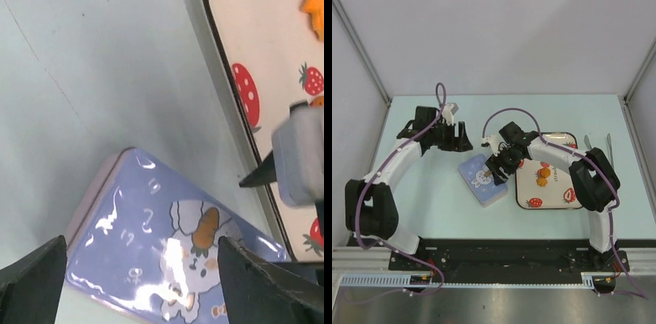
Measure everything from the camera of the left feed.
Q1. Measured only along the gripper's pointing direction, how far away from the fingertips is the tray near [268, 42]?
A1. 10.6 inches.

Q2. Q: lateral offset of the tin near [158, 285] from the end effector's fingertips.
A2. 0.5 inches to the right.

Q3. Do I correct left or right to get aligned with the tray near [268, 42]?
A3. Right.

